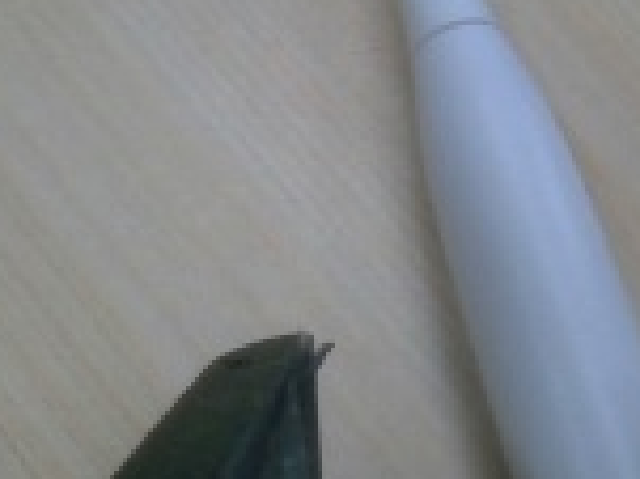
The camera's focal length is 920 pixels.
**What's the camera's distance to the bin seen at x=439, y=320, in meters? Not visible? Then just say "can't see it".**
can't see it

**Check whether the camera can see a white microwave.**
No

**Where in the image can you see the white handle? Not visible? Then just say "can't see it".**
x=565, y=400

